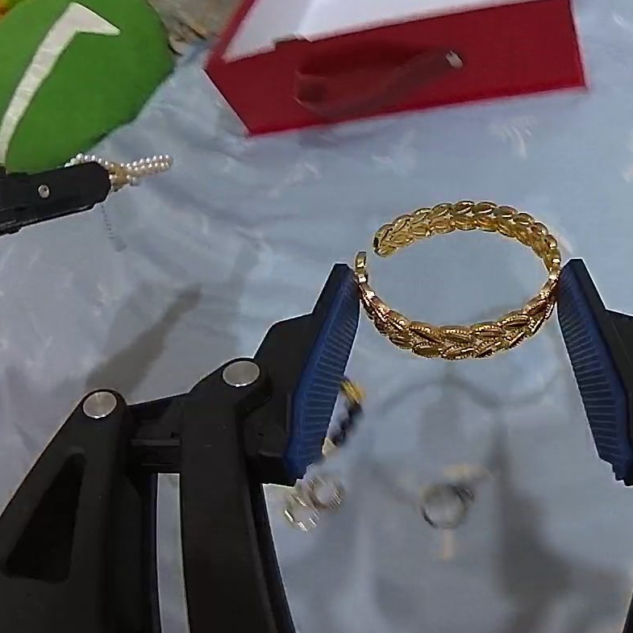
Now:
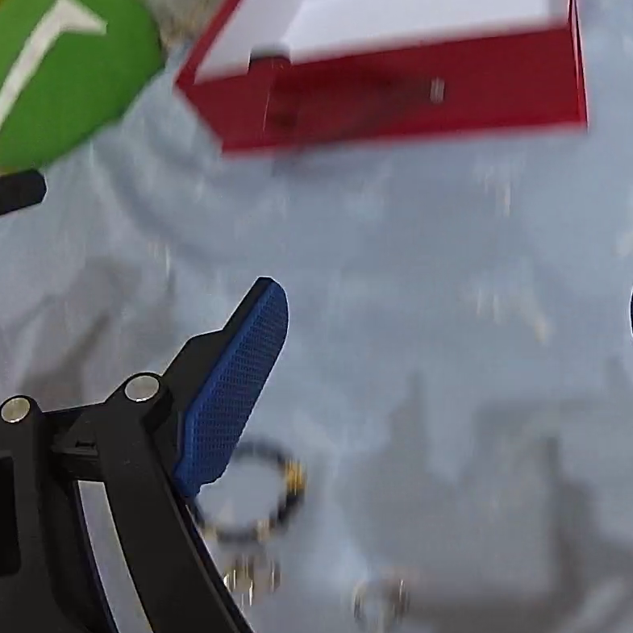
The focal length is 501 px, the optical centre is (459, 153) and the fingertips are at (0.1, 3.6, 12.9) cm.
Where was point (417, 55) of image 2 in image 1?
[434, 27]
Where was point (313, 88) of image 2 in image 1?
[337, 64]
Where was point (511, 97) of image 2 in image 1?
[518, 63]
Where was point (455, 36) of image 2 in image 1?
[468, 8]
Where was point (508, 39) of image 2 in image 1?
[515, 8]
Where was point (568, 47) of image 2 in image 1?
[568, 14]
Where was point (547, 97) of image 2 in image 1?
[549, 62]
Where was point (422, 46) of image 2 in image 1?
[439, 17]
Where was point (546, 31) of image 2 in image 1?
out of view
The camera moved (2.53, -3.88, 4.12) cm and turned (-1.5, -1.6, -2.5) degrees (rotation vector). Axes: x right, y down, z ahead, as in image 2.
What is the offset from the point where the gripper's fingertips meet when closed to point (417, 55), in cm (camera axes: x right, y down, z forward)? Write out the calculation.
Match in image 1: (434, 27)
Lens distortion: small
With the camera's turn undone = (434, 27) rotated by (1.5, 1.6, 2.5) degrees = (454, 12)
Shift in y = 12 - 55 = -43 px
Pixels from centre = 12 - 153 = -141 px
Depth = (focal length * move down - pixels from centre * move ahead) / shift = (501 * (-3.88) - (-141) * 4.12) / (-43) = (-1943.88 - (-580.92)) / (-43) = -1362.96 / (-43) = 31.7 cm
Right of the camera = (x - centre x) * depth / focal length = (417 - 459) * 31.7 / 501 = -2.7 cm
Down from the camera = (y - centre y) * depth / focal length = (55 - 153) * 31.7 / 501 = -6.2 cm
From the fingertips = (right, down, depth) - fingertips = (-2.7, -6.2, 31.7) - (0.1, 3.6, 12.9) = (-2.8, -9.8, 18.8) cm
Between the fingers? no
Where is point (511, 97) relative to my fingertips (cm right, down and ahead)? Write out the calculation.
Match in image 1: (518, 63)
Lens distortion: small
With the camera's turn undone = (518, 63) rotated by (1.5, 1.6, 2.5) degrees = (537, 52)
Shift in y = 52 - 97 = -45 px
Pixels from centre = 52 - 153 = -101 px
Depth = (focal length * move down - pixels from centre * move ahead) / shift = (501 * (-3.88) - (-101) * 4.12) / (-45) = (-1943.88 - (-416.12)) / (-45) = -1527.76 / (-45) = 34.0 cm
Right of the camera = (x - centre x) * depth / focal length = (511 - 459) * 34.0 / 501 = 3.5 cm
Down from the camera = (y - centre y) * depth / focal length = (97 - 153) * 34.0 / 501 = -3.8 cm
From the fingertips = (right, down, depth) - fingertips = (3.5, -3.8, 34.0) - (0.1, 3.6, 12.9) = (3.4, -7.4, 21.1) cm
Between the fingers? no
